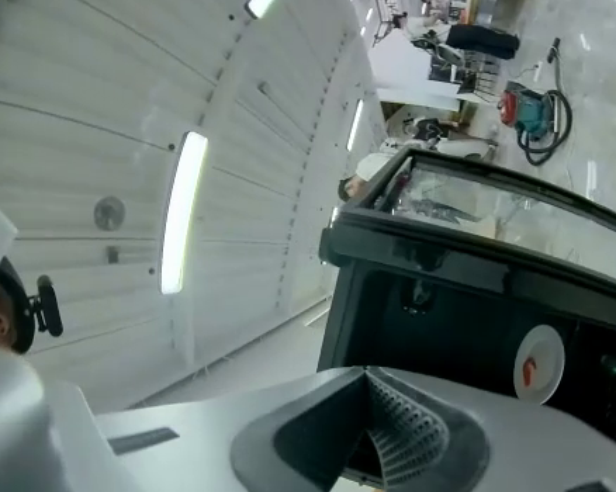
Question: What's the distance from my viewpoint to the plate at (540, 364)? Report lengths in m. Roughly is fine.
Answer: From the lens, the plate at (540, 364) is about 0.18 metres away.

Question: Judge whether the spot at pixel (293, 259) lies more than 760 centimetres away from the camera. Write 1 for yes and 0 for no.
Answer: 0

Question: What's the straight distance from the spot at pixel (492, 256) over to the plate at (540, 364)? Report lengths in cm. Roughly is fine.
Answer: As the crow flies, the spot at pixel (492, 256) to the plate at (540, 364) is 30 centimetres.

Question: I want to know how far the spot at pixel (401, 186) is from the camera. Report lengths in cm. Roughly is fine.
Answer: The camera sees the spot at pixel (401, 186) at a depth of 28 centimetres.

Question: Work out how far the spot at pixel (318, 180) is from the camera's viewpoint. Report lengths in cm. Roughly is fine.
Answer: The depth of the spot at pixel (318, 180) is 359 centimetres.

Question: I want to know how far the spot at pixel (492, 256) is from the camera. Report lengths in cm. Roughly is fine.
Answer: The distance between the lens and the spot at pixel (492, 256) is 12 centimetres.

